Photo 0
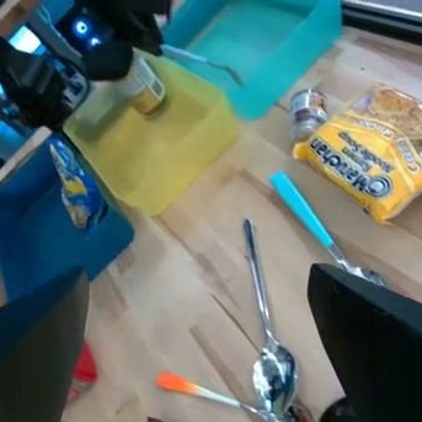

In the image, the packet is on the right.
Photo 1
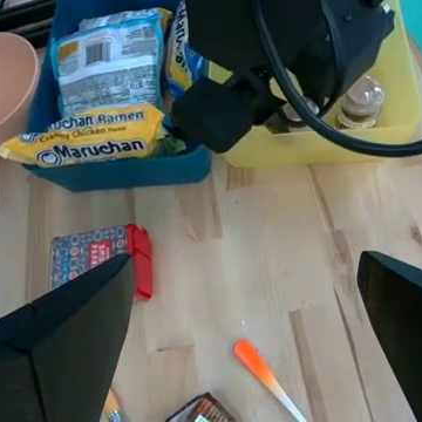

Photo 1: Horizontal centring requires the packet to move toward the right.
